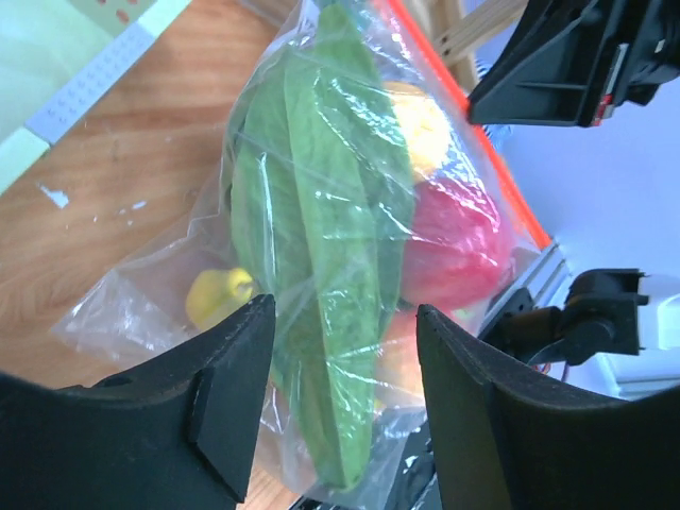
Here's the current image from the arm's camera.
1. At what distance from the camera does the spot at (199, 70) appear?
about 0.311 m
2. I'm checking: the spot at (656, 52) further than 0.5 m from the camera? Write 1 for yes and 0 for no.
0
3. What is the distance between the spot at (567, 119) and the spot at (640, 381), measured point to point?
about 0.636 m
4. How far does the camera sit from the spot at (219, 493)?
about 0.090 m
